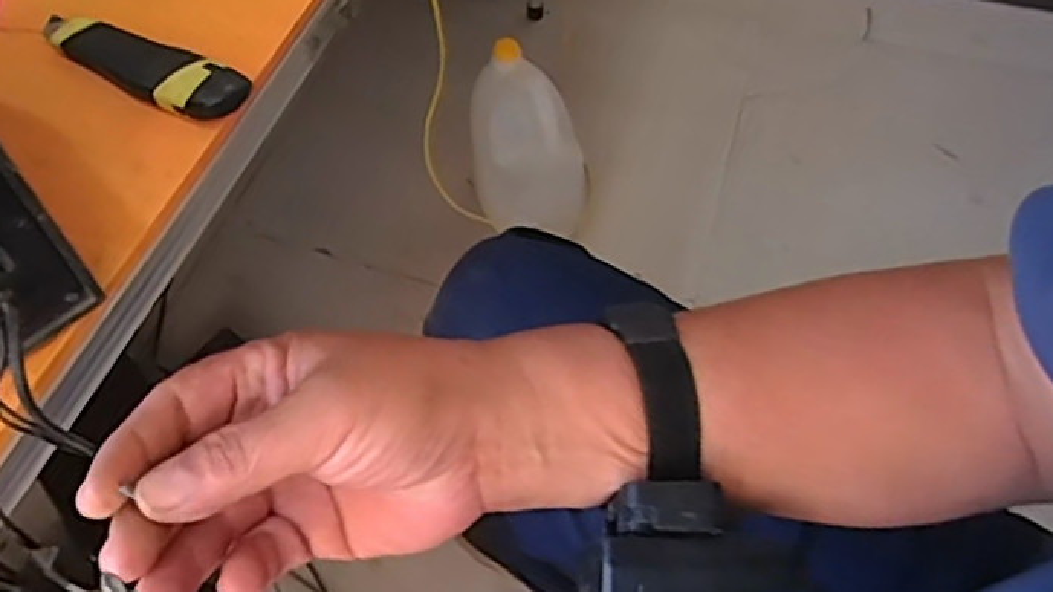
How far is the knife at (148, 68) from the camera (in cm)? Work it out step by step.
Edges: (44, 30), (248, 99)
Actual span across the line of sight ≈ 13.0 cm
Span in the image = √((248 - 44)² + (99 - 30)²) = 215 px
Focal length ≈ 860 px
Distance from the camera = focal length × actual span / span in the image = 860 × 13.0 / 215 = 52.0 cm
